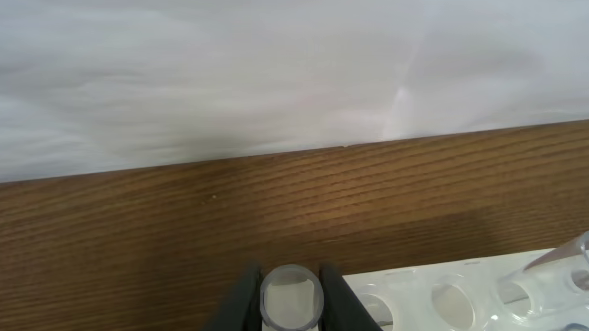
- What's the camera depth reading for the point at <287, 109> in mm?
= 249
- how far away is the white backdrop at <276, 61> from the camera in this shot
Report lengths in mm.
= 213
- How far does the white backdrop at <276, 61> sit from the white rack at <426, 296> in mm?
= 169
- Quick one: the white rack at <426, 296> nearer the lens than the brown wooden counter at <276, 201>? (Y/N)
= Y.
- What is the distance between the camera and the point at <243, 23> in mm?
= 189
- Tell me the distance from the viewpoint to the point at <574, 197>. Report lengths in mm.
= 261
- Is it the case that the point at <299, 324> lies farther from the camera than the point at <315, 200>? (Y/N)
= N.
